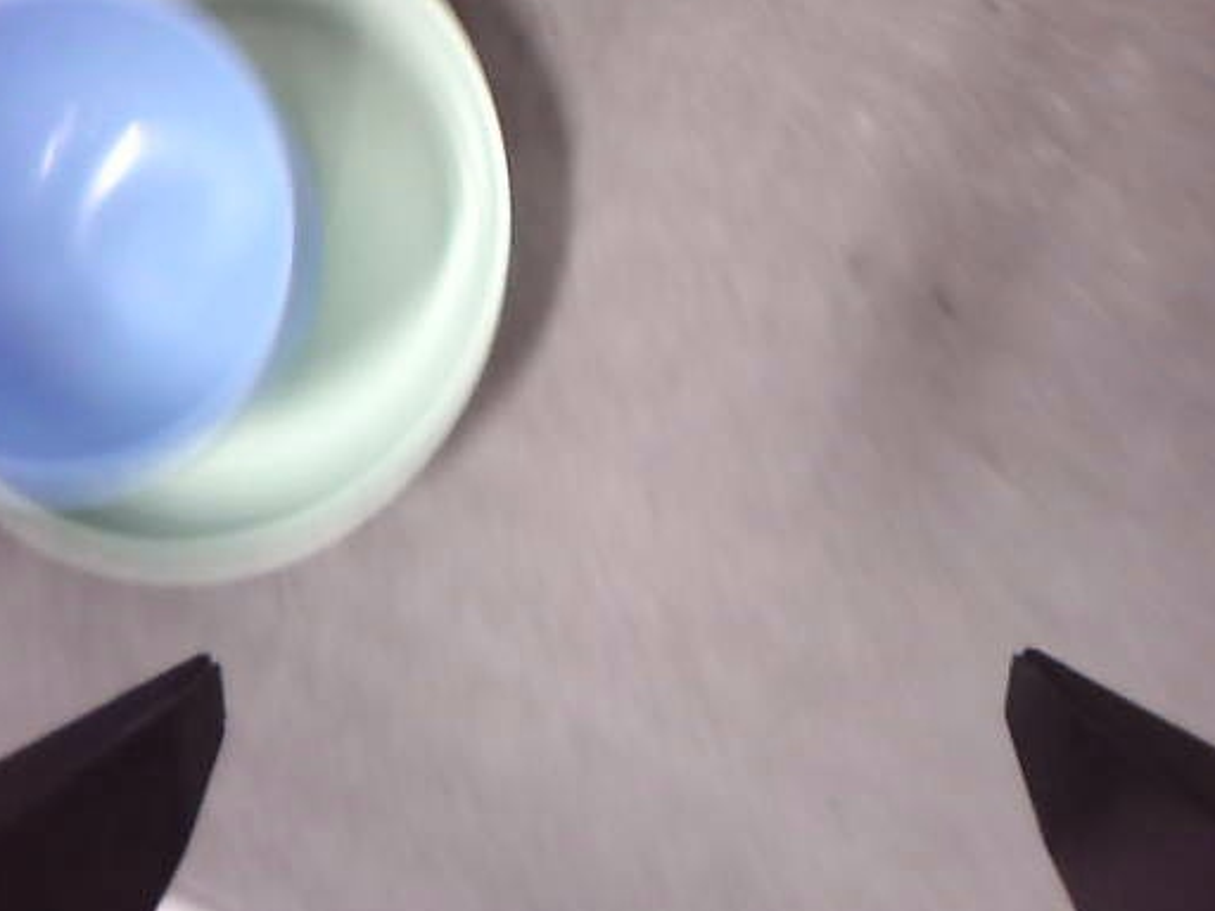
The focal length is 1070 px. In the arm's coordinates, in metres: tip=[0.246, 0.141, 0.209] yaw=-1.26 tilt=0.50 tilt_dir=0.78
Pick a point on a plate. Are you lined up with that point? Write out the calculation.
Plate: at (409, 198)
Where the gripper would land: (769, 582)
Error right in the picture ≈ -0.104 m
Error up in the picture ≈ 0.111 m
Picture right, in the arm's axes = (cos(yaw), sin(yaw)) = (cos(-1.26), sin(-1.26)) = (0.306, -0.952)
Picture up, in the arm's axes = (-sin(yaw), cos(yaw)) = (0.952, 0.306)
Move = error right · picture right + error up · picture up = -0.104 · (0.306, -0.952) + 0.111 · (0.952, 0.306) = (0.074, 0.133) m
New position = tip + move = (0.246, 0.141) + (0.074, 0.133) = (0.320, 0.274) m
Length of the move = √(0.074² + 0.133²) = 0.152 m
Lined up (within 0.02 m)? 0.152 ≥ 0.02, so no
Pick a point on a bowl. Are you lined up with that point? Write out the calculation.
Bowl: at (65, 231)
Where the gripper would land: (769, 582)
Error right in the picture ≈ -0.208 m
Error up in the picture ≈ 0.101 m
Picture right, in the arm's axes = (cos(yaw), sin(yaw)) = (cos(-1.26), sin(-1.26)) = (0.306, -0.952)
Picture up, in the arm's axes = (-sin(yaw), cos(yaw)) = (0.952, 0.306)
Move = error right · picture right + error up · picture up = -0.208 · (0.306, -0.952) + 0.101 · (0.952, 0.306) = (0.033, 0.229) m
New position = tip + move = (0.246, 0.141) + (0.033, 0.229) = (0.279, 0.370) m
Length of the move = √(0.033² + 0.229²) = 0.231 m
Lined up (within 0.02 m)? 0.231 ≥ 0.02, so no
